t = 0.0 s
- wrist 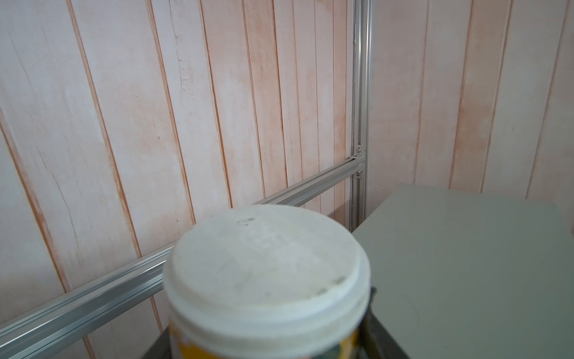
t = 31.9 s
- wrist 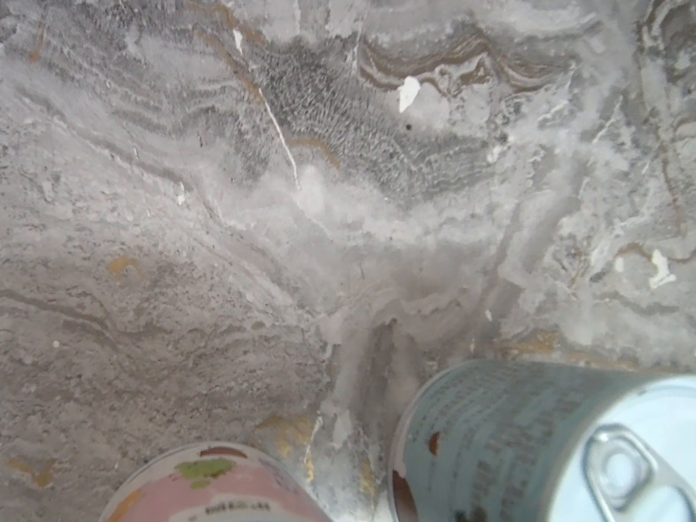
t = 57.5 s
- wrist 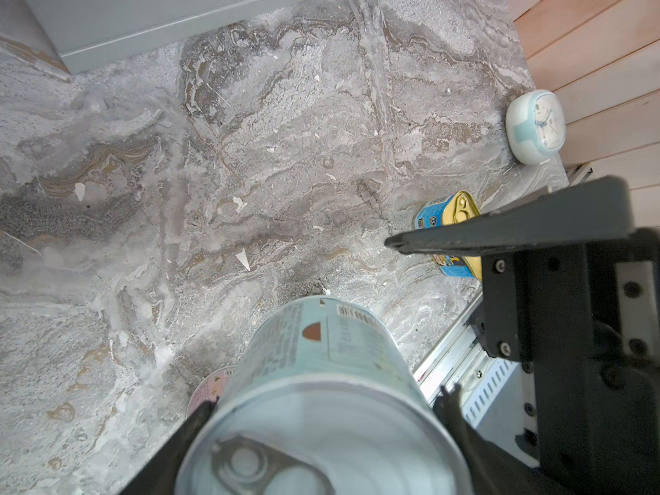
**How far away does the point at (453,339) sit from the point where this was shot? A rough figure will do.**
373 mm

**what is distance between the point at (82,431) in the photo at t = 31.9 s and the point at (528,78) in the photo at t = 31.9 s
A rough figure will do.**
196 mm

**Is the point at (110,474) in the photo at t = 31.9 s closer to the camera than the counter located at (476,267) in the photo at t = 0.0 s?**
Yes

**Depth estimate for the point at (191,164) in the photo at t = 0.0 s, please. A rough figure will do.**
297 mm

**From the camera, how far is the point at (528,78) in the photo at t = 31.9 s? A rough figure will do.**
193 mm

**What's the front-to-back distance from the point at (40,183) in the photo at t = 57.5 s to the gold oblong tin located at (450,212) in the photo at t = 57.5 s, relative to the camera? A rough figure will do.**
117 mm

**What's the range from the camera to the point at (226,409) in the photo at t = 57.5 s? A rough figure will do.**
63 mm

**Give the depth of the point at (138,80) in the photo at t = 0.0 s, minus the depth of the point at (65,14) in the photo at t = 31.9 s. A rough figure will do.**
113 mm

